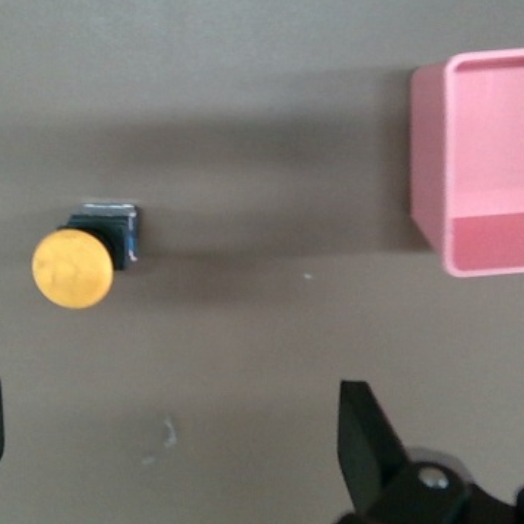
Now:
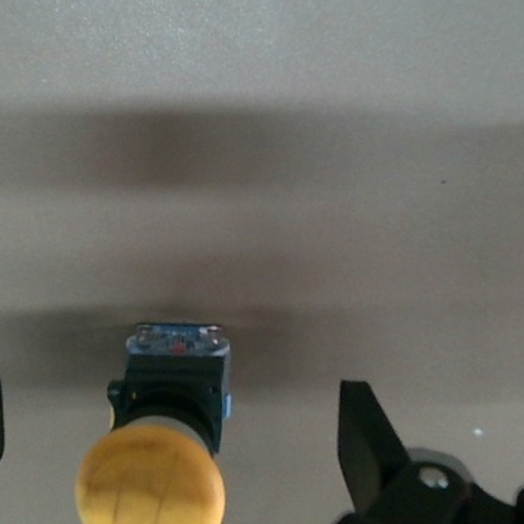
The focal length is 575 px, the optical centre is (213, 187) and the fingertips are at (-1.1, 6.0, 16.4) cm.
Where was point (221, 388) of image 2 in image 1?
[126, 231]
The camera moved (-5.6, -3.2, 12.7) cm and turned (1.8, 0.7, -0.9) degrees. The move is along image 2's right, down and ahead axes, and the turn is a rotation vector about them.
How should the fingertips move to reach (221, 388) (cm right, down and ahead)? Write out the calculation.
In image 1: (126, 231)
Lens distortion: small
Without the rotation = (126, 231) rotated by (-1.8, -0.7, 0.9) degrees = (118, 248)
Disparity in y = 248 - 388 = -140 px
Pixels from centre = 248 - 187 = 61 px
Depth = (focal length * move down - pixels from centre * move ahead) / disparity = (575 * (-3.2) - 61 * 12.7) / (-140) = (-1840 - 774.7) / (-140) = -2614.7 / (-140) = 18.7 cm
Right of the camera = (x - centre x) * depth / focal length = (221 - 213) * 18.7 / 575 = 0.3 cm
Down from the camera = (y - centre y) * depth / focal length = (388 - 187) * 18.7 / 575 = 6.5 cm
Offset = (right, down, depth) - fingertips = (0.3, 6.5, 18.7) - (-1.1, 6.0, 16.4) = (1.4, 0.5, 2.3) cm
Would closing now pinch that exact spot? no
